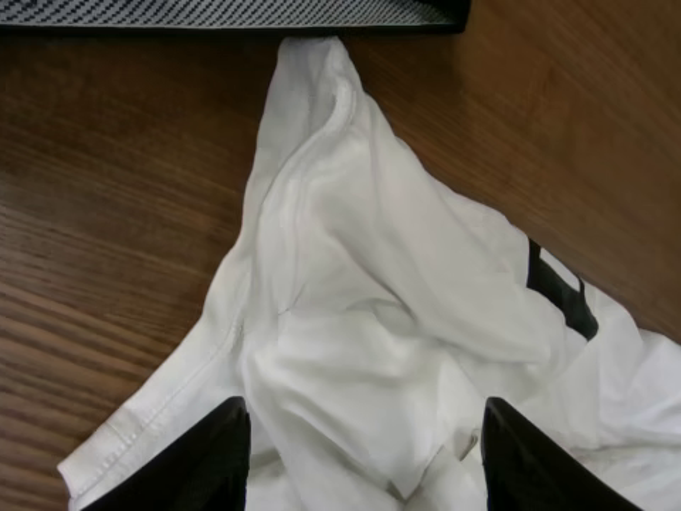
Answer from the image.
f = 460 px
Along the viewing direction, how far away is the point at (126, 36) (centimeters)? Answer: around 12.3 centimeters
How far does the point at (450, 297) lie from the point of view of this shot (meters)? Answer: around 0.223 meters
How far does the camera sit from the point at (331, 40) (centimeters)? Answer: around 19.5 centimeters
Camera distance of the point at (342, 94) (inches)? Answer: around 7.6 inches
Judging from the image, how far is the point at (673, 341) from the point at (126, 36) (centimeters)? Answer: around 39.5 centimeters
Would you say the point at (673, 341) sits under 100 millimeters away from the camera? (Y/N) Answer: N
